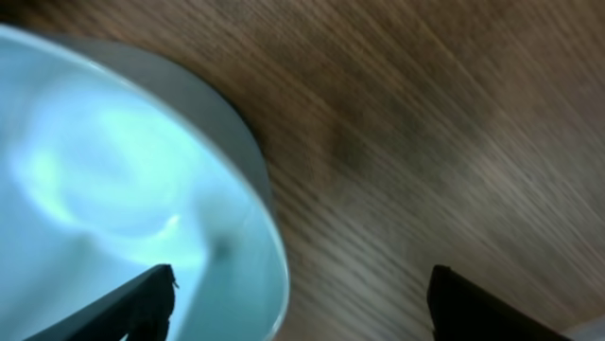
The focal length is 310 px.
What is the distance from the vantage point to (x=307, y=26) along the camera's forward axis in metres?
0.090

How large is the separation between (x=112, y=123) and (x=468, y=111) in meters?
0.122

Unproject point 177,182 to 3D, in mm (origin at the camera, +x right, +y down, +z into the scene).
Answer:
(-49, 4, 119)

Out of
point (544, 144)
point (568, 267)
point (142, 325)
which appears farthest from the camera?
point (568, 267)

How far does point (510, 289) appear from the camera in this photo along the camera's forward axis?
14.4 cm

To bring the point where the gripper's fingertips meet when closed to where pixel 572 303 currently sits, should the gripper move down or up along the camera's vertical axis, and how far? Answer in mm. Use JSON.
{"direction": "down", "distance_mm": 30}

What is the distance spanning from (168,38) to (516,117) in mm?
116

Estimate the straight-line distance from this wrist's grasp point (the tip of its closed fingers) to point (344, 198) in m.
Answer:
0.039

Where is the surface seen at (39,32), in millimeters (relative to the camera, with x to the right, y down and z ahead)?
(-82, -43, 94)

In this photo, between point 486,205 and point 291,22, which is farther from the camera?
point 486,205

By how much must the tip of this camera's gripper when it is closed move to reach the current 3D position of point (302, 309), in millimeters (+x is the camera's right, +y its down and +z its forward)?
(1, 37, 63)

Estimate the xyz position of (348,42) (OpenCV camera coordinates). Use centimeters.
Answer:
(1.4, -3.9, 9.2)

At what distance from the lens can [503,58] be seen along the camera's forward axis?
0.093 m

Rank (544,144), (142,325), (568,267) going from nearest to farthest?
(142,325) → (544,144) → (568,267)

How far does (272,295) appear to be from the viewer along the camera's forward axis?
0.097 m

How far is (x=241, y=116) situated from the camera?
10.5 centimetres

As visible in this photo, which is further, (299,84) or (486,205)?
(486,205)

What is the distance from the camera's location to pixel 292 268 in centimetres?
14.3

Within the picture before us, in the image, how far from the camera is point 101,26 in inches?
3.63

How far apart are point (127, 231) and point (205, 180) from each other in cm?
4.7

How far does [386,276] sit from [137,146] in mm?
119

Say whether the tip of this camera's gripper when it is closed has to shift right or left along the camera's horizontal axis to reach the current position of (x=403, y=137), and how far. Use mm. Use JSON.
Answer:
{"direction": "right", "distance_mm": 36}

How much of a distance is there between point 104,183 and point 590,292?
22.1cm

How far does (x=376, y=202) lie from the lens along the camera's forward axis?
12.2 cm

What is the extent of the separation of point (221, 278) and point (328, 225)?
0.049m

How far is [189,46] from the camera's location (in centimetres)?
9.5

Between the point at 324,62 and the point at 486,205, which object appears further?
the point at 486,205
